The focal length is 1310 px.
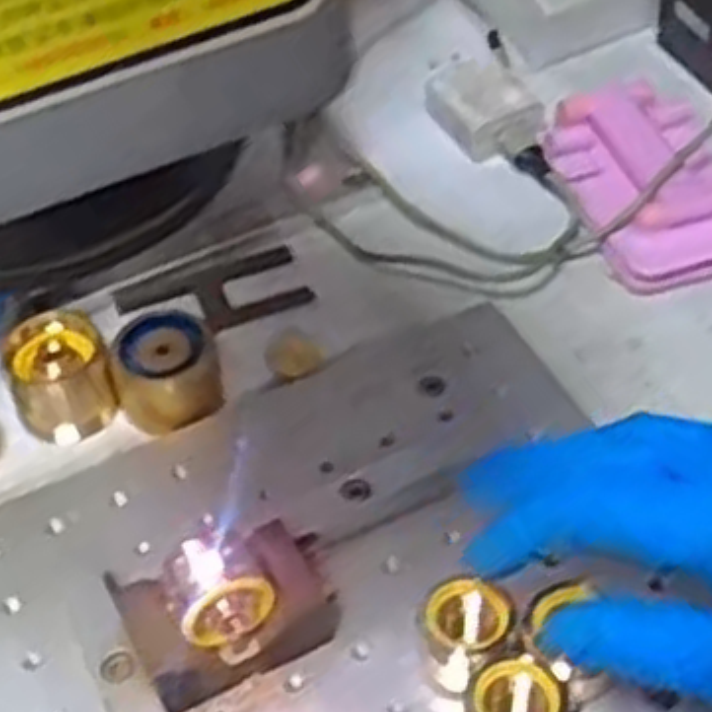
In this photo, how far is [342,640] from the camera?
0.436 metres

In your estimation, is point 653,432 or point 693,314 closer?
point 653,432

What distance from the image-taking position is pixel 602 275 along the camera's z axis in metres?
0.552

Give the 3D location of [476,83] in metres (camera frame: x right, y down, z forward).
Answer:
(0.054, -0.123, 0.607)

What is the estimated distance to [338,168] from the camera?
0.588 meters

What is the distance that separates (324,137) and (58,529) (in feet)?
0.722

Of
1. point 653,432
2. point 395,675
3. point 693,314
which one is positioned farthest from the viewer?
point 693,314

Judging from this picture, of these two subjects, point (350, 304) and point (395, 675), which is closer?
point (395, 675)

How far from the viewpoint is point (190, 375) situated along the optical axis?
1.664ft

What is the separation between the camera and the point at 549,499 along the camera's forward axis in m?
0.373

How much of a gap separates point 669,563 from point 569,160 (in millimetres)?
278

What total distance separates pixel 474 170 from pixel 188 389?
0.185 meters

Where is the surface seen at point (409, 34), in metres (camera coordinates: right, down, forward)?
(0.026, -0.161, 0.670)

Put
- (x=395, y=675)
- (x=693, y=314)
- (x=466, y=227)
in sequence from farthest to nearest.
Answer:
(x=466, y=227) > (x=693, y=314) > (x=395, y=675)

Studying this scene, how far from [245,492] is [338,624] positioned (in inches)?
2.67

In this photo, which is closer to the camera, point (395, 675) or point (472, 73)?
point (395, 675)

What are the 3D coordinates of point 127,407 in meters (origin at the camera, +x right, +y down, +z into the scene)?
(-0.090, 0.020, 0.511)

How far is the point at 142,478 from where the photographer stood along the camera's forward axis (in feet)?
1.601

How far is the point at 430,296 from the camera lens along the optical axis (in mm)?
548

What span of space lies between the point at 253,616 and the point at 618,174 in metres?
0.273

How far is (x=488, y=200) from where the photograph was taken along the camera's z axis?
0.599m

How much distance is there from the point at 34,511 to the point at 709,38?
369 mm

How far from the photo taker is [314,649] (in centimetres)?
43.2
